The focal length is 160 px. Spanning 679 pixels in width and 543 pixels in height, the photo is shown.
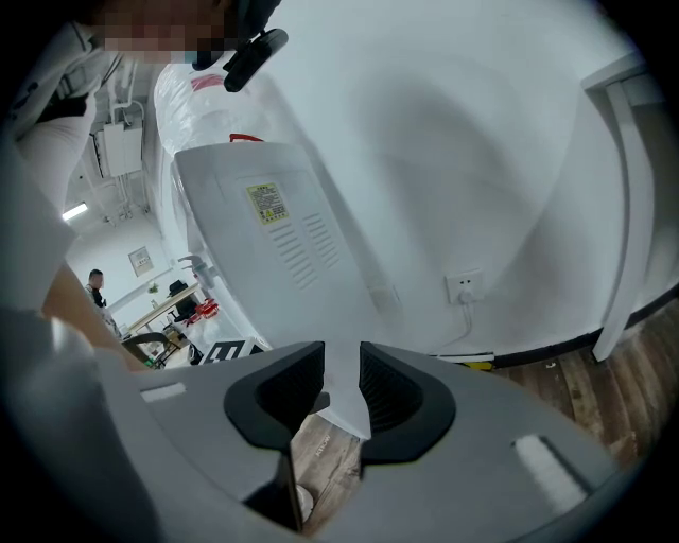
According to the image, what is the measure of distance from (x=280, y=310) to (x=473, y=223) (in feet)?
1.320

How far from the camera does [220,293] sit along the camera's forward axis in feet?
1.166

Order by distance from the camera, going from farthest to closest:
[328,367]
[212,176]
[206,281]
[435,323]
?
1. [435,323]
2. [328,367]
3. [206,281]
4. [212,176]

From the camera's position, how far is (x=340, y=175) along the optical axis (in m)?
0.356

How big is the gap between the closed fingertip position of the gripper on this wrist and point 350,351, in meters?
0.274

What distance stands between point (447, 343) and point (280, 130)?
30.72 inches

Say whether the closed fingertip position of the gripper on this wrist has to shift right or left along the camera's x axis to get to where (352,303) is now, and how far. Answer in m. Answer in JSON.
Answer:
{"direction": "right", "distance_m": 0.035}

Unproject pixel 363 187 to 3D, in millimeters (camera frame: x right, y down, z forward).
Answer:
(52, -181, 346)

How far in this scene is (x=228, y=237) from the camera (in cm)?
19.1

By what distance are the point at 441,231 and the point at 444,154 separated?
0.160 metres

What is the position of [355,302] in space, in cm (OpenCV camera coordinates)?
(3.7, 9.1, 38.1)

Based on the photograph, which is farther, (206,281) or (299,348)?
(206,281)

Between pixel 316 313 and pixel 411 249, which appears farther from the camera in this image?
pixel 411 249

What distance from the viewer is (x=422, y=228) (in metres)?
0.328

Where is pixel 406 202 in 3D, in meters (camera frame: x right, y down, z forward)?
(0.143, -0.138, 0.320)

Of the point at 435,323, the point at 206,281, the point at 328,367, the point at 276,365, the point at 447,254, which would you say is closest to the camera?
the point at 276,365

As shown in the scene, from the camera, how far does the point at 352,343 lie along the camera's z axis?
34.8 cm

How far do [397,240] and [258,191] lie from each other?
0.307 m

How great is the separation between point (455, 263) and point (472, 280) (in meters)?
0.060

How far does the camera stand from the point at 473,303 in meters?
0.335

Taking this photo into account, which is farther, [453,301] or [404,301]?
[404,301]

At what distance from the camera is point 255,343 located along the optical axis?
6.14 inches

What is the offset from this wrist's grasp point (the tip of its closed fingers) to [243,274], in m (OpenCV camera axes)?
(-0.127, -0.041, 0.095)

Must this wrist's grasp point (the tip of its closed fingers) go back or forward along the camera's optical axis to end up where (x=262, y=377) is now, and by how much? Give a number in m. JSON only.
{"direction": "back", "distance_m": 0.047}

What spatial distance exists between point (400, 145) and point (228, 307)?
560mm

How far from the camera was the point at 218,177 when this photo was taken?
0.182 meters

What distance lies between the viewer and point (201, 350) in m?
0.833
